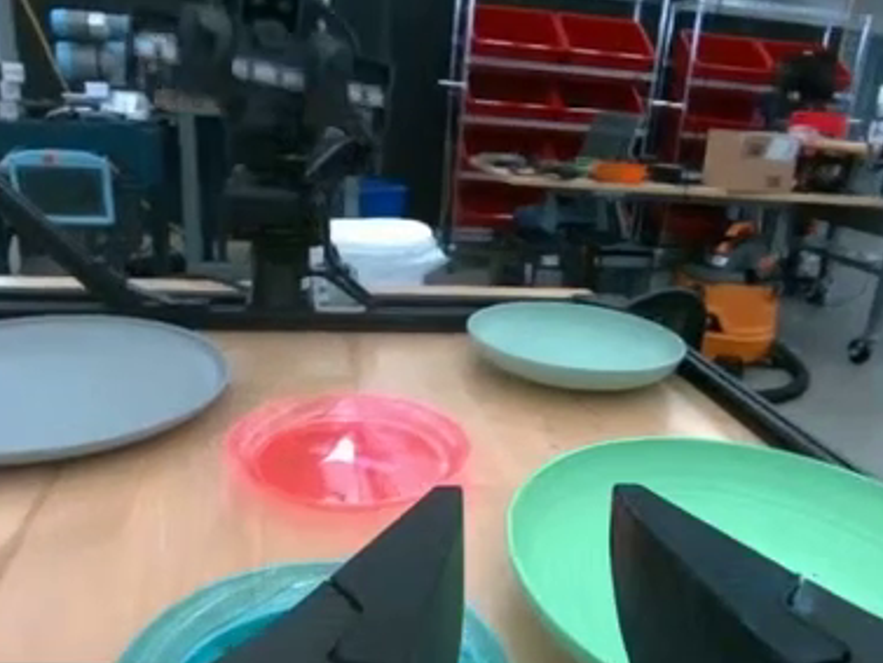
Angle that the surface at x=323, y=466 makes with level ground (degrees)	1°
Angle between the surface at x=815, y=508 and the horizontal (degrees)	38°
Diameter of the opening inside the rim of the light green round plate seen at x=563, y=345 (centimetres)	18cm
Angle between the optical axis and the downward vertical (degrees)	73°
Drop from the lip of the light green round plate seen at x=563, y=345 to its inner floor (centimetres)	2cm
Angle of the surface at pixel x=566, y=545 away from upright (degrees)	61°
